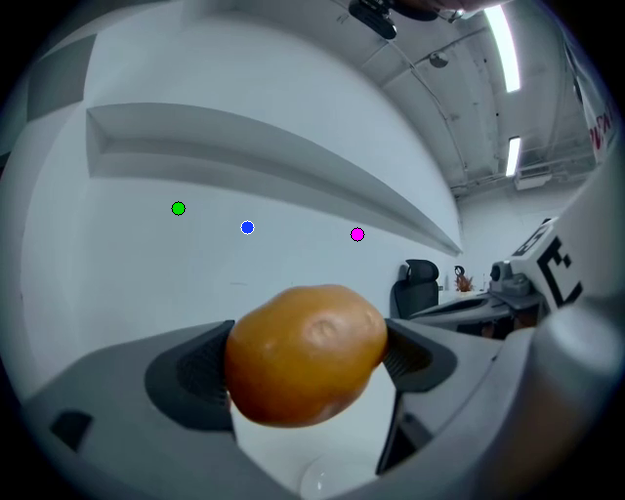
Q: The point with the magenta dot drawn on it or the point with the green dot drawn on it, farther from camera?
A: The point with the magenta dot drawn on it
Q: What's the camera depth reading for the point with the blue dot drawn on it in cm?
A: 42.5 cm
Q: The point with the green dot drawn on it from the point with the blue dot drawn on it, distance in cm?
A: 21.1 cm
